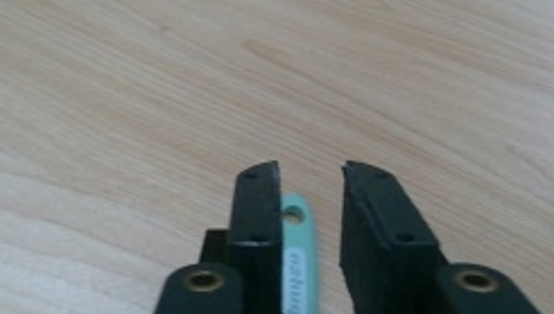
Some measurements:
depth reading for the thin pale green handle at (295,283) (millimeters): 148
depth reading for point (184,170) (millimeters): 172
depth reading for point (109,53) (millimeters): 198
